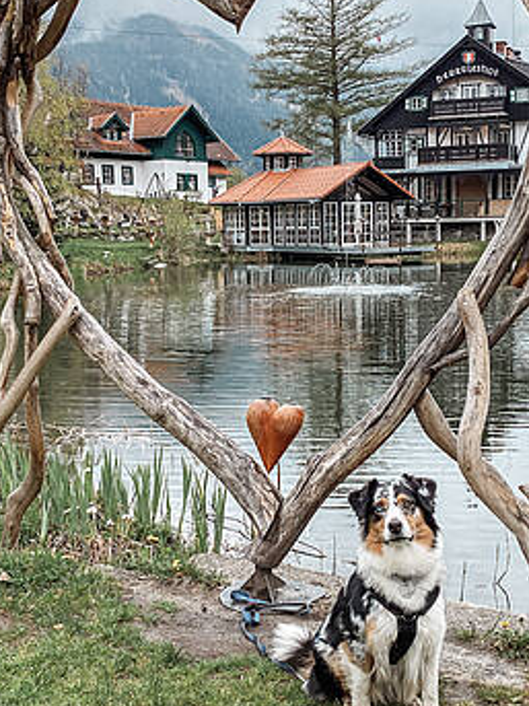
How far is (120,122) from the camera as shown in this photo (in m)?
55.8

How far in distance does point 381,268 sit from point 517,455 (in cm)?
2696

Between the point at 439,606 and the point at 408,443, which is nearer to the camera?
the point at 439,606

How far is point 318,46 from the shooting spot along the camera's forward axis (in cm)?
4934

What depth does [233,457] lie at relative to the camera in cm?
525

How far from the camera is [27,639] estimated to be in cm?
421

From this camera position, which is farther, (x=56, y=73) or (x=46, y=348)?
(x=56, y=73)

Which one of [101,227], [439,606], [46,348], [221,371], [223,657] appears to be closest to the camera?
[439,606]

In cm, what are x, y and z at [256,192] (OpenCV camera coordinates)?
(-35, -721, 4336)

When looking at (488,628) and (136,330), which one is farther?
(136,330)

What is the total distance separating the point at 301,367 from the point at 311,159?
1682 inches

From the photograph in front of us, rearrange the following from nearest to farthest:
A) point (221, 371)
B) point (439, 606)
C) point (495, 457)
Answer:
point (439, 606), point (495, 457), point (221, 371)

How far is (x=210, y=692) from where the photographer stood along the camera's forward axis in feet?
12.0

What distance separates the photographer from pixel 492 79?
1839 inches

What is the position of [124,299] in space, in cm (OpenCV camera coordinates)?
(-363, -140, 2537)

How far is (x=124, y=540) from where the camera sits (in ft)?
20.1

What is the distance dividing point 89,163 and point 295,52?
12791mm

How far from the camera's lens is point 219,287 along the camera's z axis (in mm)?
29994

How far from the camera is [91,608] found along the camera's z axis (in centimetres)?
460

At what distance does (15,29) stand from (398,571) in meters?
3.85

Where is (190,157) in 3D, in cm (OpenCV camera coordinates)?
(-436, -1160, 5749)

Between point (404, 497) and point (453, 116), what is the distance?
4624cm

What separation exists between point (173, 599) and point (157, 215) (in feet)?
136
